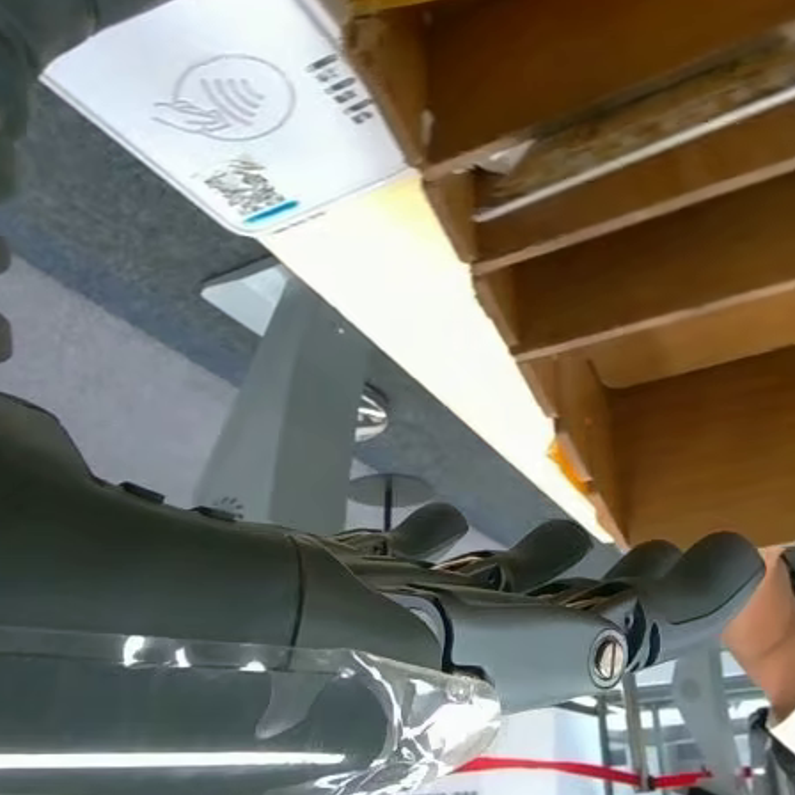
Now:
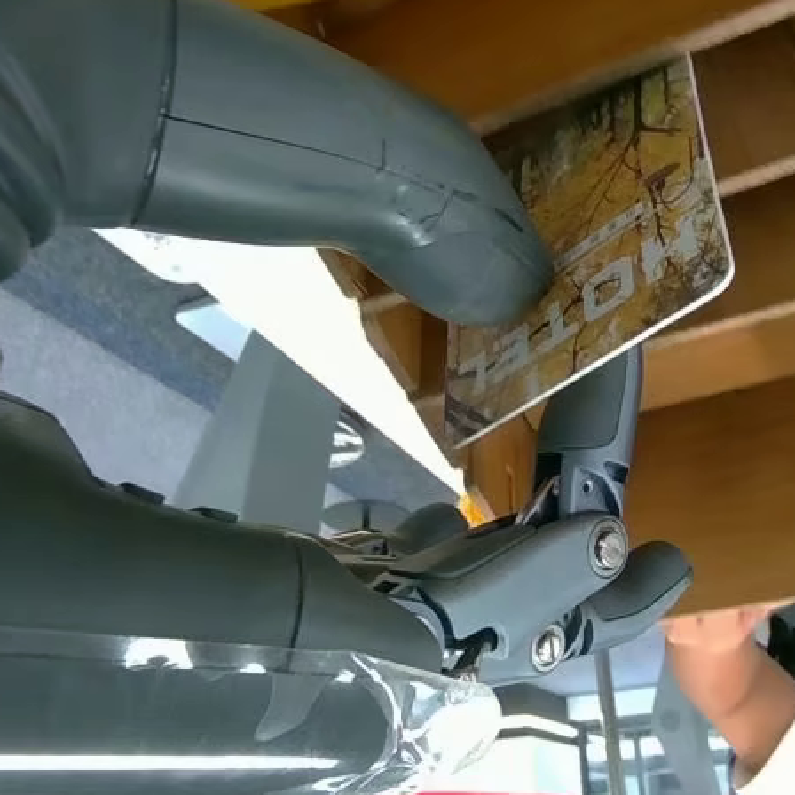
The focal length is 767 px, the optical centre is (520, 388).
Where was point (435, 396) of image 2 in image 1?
[535, 350]
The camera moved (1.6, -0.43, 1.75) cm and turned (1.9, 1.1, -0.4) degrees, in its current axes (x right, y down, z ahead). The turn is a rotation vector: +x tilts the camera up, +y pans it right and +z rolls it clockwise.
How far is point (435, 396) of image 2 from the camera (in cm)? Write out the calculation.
Same point in image 1: (535, 350)
Lens distortion: small
With the camera's turn undone = (535, 350) rotated by (-1.9, -1.1, 0.4) degrees = (520, 376)
Parallax in x = 520 - 435 = 85 px
Pixels from centre = 520 - 520 = 0 px
Depth = (focal length × move right - pixels from centre × move ahead) / parallax = (767 × 1.6 - 0 × 1.75) / 85 = (1227.2 - 0) / 85 = 1227.2 / 85 = 14.4 cm
